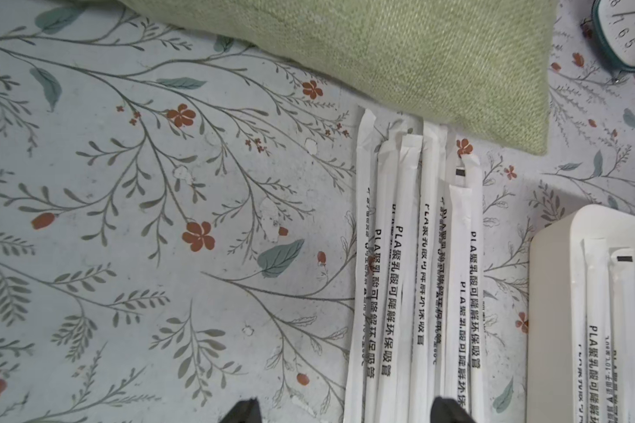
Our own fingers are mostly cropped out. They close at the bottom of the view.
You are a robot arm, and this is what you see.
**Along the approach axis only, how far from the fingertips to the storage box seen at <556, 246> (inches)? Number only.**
4.7

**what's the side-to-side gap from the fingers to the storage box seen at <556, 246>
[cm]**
14.3 to the right

